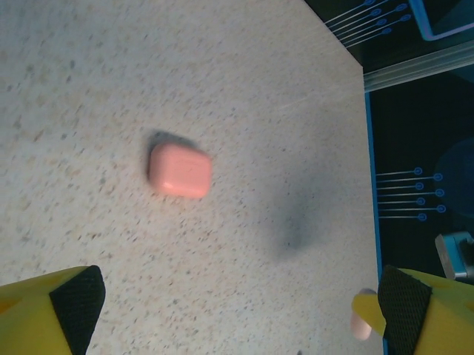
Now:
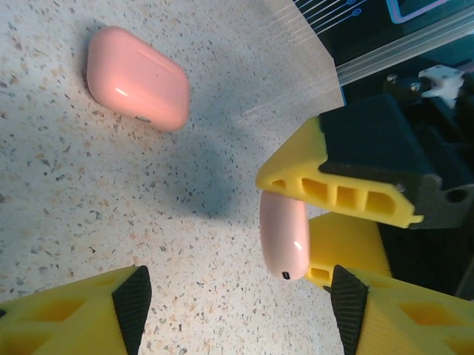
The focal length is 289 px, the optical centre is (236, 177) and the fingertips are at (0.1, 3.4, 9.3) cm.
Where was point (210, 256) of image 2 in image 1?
[219, 273]
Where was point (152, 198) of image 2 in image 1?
[183, 242]
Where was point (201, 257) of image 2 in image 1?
[212, 275]
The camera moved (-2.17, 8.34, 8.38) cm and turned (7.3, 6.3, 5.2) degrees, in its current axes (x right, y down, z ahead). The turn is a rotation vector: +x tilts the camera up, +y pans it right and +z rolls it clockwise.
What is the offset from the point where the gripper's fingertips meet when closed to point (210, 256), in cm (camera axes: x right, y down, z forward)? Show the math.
Match in image 1: (219, 273)
Lens distortion: small
Corrected for the turn = (219, 273) rotated by (-7.3, -6.3, -5.2) degrees = (196, 320)
Shift in y = 320 − 256 = 64 px
Pixels from centre = 320 − 177 = 143 px
Depth = (focal length × move down − pixels from centre × move ahead) / shift = (289 × 8.34 − 143 × 8.38) / 64 = (2410.26 − 1198.34) / 64 = 1211.92 / 64 = 18.9 cm
Right of the camera = (x − centre x) × depth / focal length = (210 − 236) × 18.9 / 289 = -1.7 cm
Down from the camera = (y − centre y) × depth / focal length = (256 − 177) × 18.9 / 289 = 5.2 cm
From the fingertips = (right, down, depth) − fingertips = (-1.7, 5.2, 18.9) − (0.1, 3.4, 9.3) = (-1.8, 1.8, 9.6) cm
Between the fingers? no
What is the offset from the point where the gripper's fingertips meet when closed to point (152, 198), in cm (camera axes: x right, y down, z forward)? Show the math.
Match in image 1: (183, 242)
Lens distortion: small
Corrected for the turn = (183, 242) rotated by (-7.3, -6.3, -5.2) degrees = (155, 291)
Shift in y = 291 − 198 = 93 px
Pixels from centre = 291 − 177 = 114 px
Depth = (focal length × move down − pixels from centre × move ahead) / shift = (289 × 8.34 − 114 × 8.38) / 93 = (2410.26 − 955.32) / 93 = 1454.94 / 93 = 15.6 cm
Right of the camera = (x − centre x) × depth / focal length = (152 − 236) × 15.6 / 289 = -4.5 cm
Down from the camera = (y − centre y) × depth / focal length = (198 − 177) × 15.6 / 289 = 1.1 cm
From the fingertips = (right, down, depth) − fingertips = (-4.5, 1.1, 15.6) − (0.1, 3.4, 9.3) = (-4.6, -2.3, 6.3) cm
Between the fingers? no
